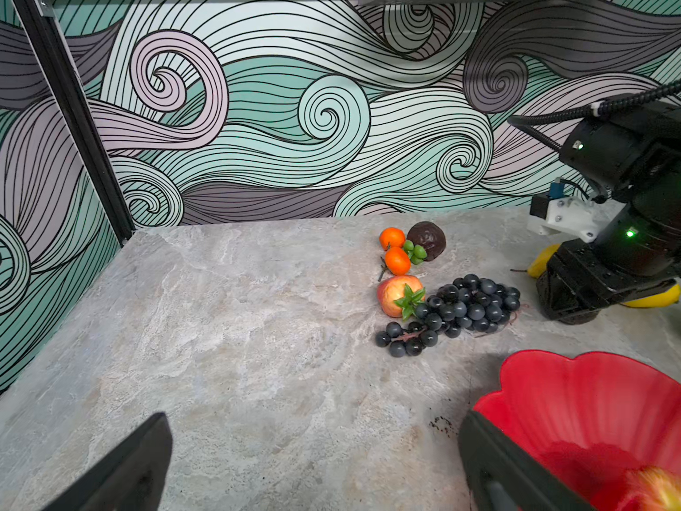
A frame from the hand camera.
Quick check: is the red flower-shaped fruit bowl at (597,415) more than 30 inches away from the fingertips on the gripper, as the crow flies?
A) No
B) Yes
A)
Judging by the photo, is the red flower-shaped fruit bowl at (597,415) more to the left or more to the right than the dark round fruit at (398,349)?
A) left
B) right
B)
